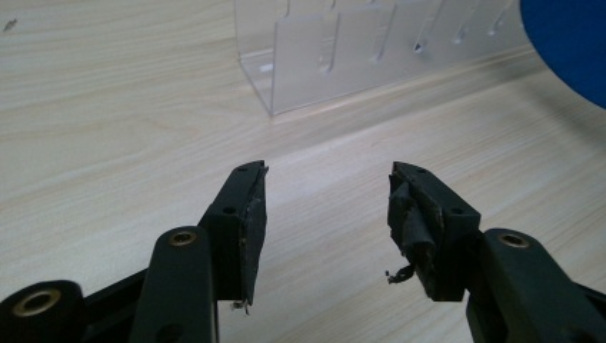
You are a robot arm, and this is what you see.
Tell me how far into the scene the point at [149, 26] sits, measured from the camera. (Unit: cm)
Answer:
About 25.0 centimetres.
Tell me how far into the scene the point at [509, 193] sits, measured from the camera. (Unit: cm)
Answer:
Somewhere near 19.7 centimetres.
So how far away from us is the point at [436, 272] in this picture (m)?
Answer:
0.075 metres.
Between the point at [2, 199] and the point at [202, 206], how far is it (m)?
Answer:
Around 0.100 metres.
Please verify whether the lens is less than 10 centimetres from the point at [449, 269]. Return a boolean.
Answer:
True
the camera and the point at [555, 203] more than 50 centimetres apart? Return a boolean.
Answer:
False
